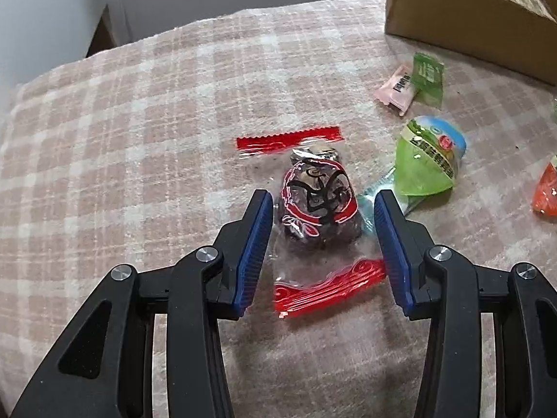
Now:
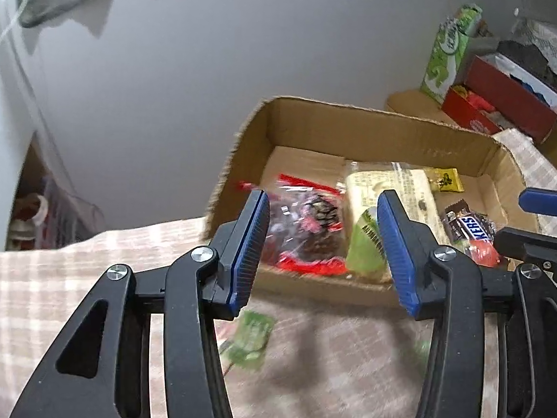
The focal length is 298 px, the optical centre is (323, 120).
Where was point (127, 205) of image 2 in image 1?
hidden
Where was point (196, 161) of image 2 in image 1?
hidden
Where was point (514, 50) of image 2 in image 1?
out of view
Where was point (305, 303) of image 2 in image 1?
[461, 58]
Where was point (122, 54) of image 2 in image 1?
out of view
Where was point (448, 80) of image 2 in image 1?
out of view
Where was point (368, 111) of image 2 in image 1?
out of view
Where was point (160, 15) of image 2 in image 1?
out of view
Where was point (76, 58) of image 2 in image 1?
out of view
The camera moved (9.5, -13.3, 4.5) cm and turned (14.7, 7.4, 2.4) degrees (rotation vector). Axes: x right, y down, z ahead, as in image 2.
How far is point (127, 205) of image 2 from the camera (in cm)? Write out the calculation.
In image 1: hidden, so can't triangulate
Depth ≈ 66.3 cm
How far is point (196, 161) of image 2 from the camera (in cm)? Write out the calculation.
In image 1: hidden, so can't triangulate
Depth ≈ 69.3 cm
